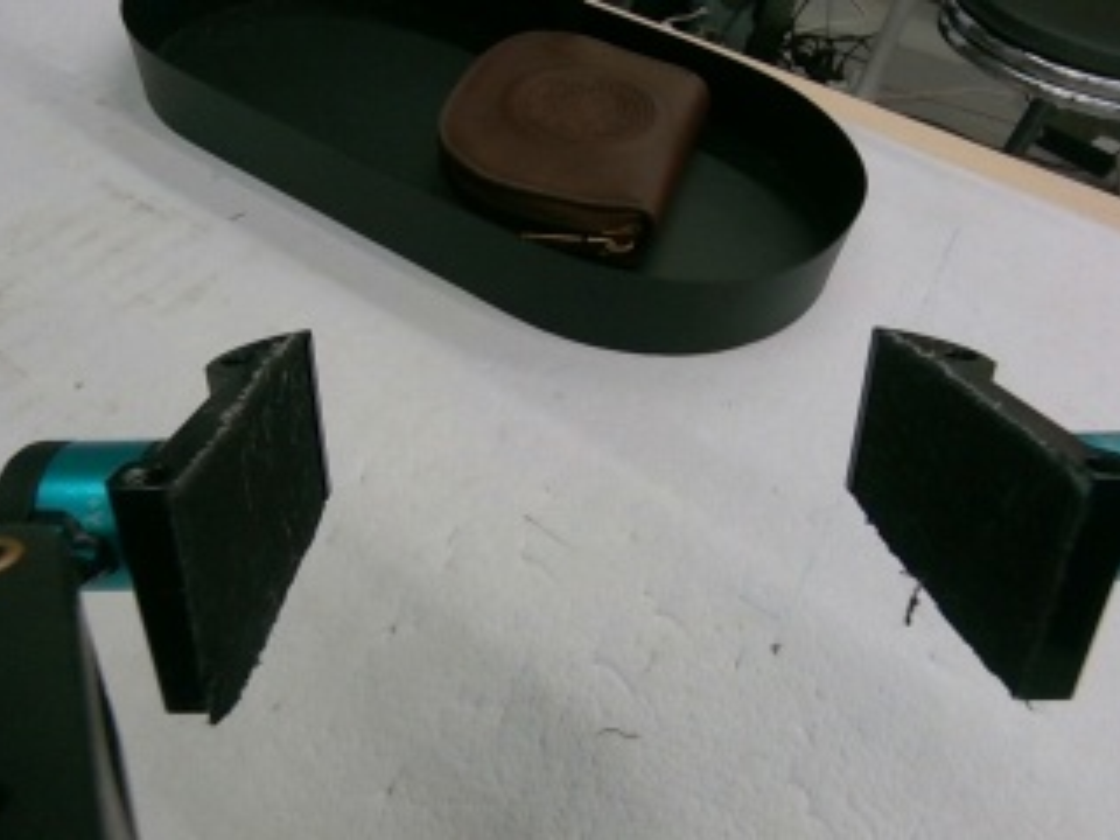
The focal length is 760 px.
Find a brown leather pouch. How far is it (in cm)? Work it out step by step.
Location: (572, 113)
Opposite edges: (450, 102), (676, 177)
Size in the image = √((676 - 450)² + (177 - 102)²) = 238 px
Actual size ≈ 8.2 cm
Depth = focal length × actual size / size in the image = 760 × 8.2 / 238 = 26.2 cm
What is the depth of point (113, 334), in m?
0.215
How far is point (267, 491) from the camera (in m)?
0.092
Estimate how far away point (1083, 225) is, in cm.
30.9
